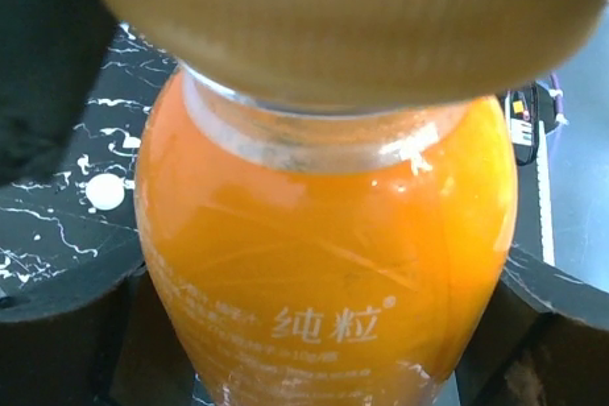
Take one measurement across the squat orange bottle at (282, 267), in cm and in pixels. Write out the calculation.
Physical size ≈ 5.6 cm
Edge pixels: (144, 254), (494, 287)
Apparent size = √((494 - 144)² + (287 - 254)²) = 352 px
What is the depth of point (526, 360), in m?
0.08
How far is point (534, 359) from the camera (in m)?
0.08
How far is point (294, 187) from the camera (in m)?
0.07
